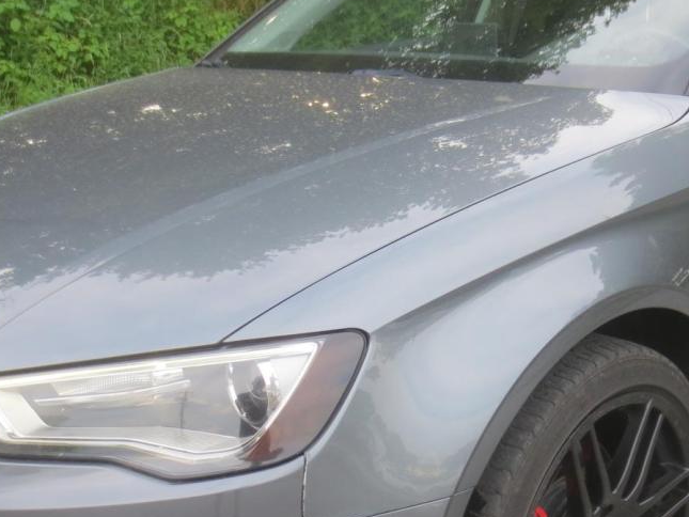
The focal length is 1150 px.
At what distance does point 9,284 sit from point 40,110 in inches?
45.9

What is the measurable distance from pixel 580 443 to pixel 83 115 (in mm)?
1409

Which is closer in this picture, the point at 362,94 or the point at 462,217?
the point at 462,217

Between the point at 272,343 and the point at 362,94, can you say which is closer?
the point at 272,343

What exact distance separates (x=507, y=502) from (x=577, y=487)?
0.25 m

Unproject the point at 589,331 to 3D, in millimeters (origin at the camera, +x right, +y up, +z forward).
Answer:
(412, -123, 1913)

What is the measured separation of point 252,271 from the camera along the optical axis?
174 cm

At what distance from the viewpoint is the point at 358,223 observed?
184 centimetres

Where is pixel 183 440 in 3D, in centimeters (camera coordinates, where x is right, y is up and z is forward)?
(-22, -25, 162)

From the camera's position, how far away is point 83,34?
769cm

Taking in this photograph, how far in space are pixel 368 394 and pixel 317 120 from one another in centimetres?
90

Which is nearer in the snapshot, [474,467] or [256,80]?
[474,467]

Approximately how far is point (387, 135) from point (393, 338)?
664mm

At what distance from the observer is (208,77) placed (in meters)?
3.03

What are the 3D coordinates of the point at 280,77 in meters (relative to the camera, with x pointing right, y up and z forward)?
(-0.16, 0.45, 2.88)

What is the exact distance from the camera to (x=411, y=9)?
304cm

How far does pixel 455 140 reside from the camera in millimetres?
2165

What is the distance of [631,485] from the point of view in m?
2.11

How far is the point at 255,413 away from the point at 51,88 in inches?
239

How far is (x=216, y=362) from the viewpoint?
1633 millimetres

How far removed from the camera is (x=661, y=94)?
92.7 inches
